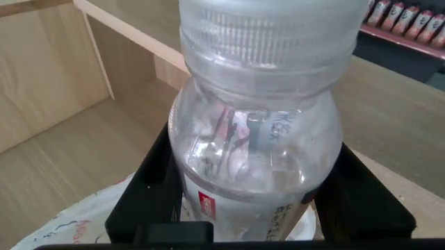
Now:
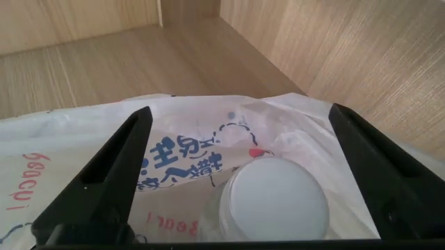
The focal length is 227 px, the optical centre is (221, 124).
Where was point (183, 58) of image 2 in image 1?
[139, 121]
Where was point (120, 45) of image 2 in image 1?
[86, 124]
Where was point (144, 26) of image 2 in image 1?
[99, 101]
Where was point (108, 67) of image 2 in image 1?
[84, 145]
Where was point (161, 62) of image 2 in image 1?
[124, 128]
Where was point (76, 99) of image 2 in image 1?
[69, 178]
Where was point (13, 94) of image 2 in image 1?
[14, 191]
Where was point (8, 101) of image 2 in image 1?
[12, 197]
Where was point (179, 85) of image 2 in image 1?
[143, 143]
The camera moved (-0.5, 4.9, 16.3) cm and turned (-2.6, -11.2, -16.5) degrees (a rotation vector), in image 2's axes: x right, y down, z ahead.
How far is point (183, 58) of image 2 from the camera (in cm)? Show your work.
In image 1: (139, 121)
Lens distortion: small
Corrected for the turn = (139, 121) rotated by (2.6, 11.2, 16.5) degrees = (191, 95)
Disparity in y = 95 - 58 = 37 px
Pixels from centre = 95 - 124 = -29 px
Depth = (focal length * move down - pixels from centre * move ahead) / disparity = (227 * 4.9 - (-29) * 16.3) / 37 = (1112.3 - (-472.7)) / 37 = 1585 / 37 = 42.8 cm
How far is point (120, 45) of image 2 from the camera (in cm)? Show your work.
In image 1: (86, 124)
Lens distortion: small
Corrected for the turn = (86, 124) rotated by (2.6, 11.2, 16.5) degrees = (146, 85)
Disparity in y = 85 - 45 = 40 px
Pixels from centre = 85 - 124 = -39 px
Depth = (focal length * move down - pixels from centre * move ahead) / disparity = (227 * 4.9 - (-39) * 16.3) / 40 = (1112.3 - (-635.7)) / 40 = 1748 / 40 = 43.7 cm
